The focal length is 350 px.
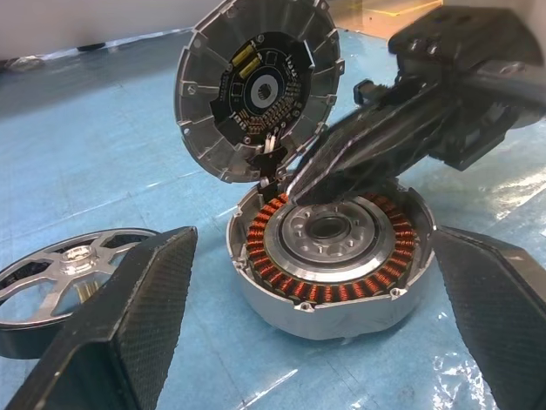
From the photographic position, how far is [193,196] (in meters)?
0.24

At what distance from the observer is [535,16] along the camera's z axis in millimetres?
128

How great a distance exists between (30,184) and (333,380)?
0.938ft

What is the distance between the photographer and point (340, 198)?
138 mm

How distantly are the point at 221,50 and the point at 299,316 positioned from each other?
108mm

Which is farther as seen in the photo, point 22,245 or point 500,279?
point 22,245

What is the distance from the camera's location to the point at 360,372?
137 mm

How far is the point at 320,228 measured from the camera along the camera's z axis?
164 millimetres

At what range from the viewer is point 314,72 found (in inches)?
6.35

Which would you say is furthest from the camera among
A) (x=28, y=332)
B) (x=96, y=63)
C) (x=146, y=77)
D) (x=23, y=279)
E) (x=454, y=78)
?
(x=96, y=63)

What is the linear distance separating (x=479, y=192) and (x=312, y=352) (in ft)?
0.50

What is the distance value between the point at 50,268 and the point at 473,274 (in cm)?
18.3

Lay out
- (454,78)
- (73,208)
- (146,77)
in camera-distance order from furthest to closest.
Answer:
(146,77) > (73,208) > (454,78)

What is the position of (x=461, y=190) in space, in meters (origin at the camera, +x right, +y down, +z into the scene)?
(0.122, -0.009, 0.220)

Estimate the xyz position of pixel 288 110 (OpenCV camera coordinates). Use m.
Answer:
(0.008, -0.047, 0.172)

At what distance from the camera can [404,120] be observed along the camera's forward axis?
131 mm

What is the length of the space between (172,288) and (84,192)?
220mm

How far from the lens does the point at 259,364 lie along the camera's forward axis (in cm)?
14.4

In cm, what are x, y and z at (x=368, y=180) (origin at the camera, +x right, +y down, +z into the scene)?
(3.8, -0.9, 13.5)

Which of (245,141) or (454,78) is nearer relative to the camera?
(454,78)

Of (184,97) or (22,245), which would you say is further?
(22,245)

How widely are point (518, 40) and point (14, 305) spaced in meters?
0.27

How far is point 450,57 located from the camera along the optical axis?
12.3 cm
